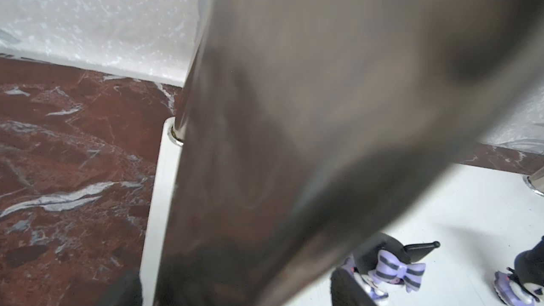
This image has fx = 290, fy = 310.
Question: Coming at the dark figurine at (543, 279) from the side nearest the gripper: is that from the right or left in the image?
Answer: left

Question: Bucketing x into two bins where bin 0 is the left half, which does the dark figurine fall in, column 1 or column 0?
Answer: column 1

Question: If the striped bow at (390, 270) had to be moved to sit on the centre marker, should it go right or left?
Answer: left

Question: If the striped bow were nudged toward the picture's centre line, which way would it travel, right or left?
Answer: left

